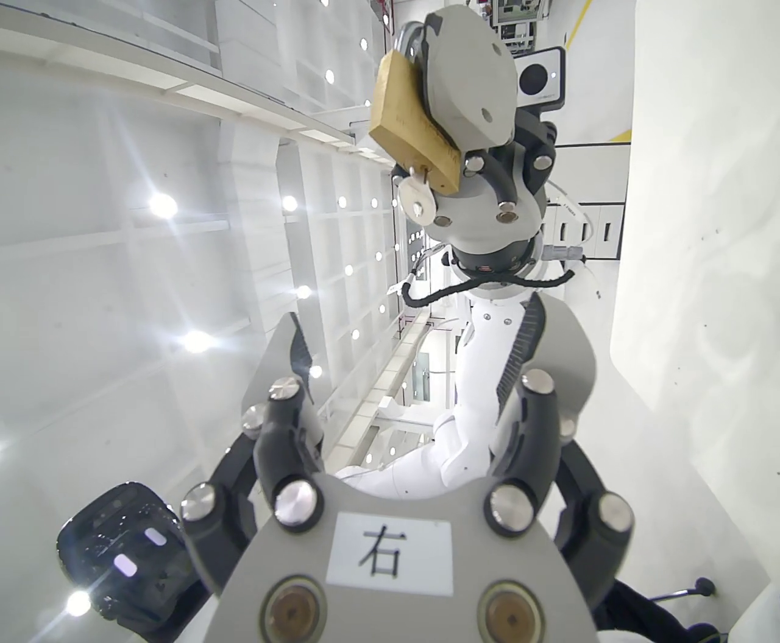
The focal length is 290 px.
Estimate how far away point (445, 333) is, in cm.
645.6
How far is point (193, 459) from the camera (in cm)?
298.8
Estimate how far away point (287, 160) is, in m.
4.19
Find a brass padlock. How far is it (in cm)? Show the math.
Location: (409, 121)
Endpoints: (378, 74), (440, 190)
Apparent size = sqrt((440 - 378)^2 + (190 - 74)^2) = 132 px
Actual size: about 5.1 cm
Depth = focal length * actual size / apparent size = 290 * 5.1 / 132 = 11.2 cm
